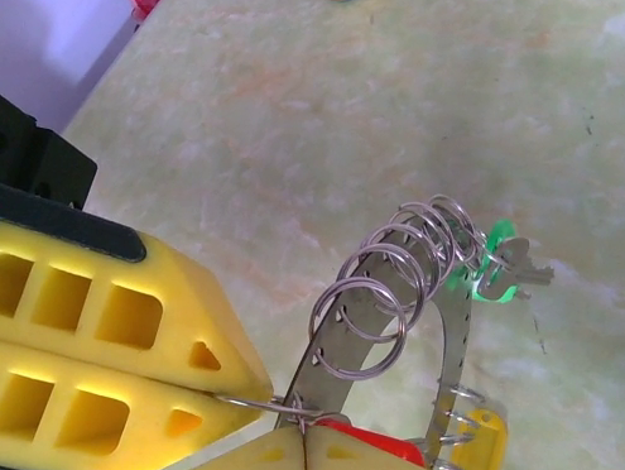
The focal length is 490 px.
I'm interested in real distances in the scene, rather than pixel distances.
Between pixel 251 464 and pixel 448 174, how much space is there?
0.258m

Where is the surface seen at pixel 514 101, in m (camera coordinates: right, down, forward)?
(0.121, -0.080, 0.302)

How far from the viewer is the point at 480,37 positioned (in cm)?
33.4

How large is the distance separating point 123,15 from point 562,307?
2.096 feet

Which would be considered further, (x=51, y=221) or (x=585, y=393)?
(x=585, y=393)

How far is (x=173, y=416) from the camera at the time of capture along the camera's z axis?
86 mm

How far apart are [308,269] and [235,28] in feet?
0.922

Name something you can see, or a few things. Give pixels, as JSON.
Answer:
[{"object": "keyring", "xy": [419, 240]}, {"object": "red key", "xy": [375, 442]}, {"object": "green key", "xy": [495, 274]}]

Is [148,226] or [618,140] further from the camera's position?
[148,226]

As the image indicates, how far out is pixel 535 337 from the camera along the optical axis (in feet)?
0.797

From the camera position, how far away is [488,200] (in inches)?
11.21

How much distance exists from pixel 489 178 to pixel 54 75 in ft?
1.891

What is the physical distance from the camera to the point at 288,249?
0.341 meters

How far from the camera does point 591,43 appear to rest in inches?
11.54

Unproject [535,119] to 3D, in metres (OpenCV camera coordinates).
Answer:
(0.129, -0.066, 0.291)

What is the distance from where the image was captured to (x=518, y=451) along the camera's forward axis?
226 millimetres

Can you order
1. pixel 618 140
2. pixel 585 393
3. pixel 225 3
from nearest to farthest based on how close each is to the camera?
pixel 585 393
pixel 618 140
pixel 225 3

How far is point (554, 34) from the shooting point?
0.307 meters
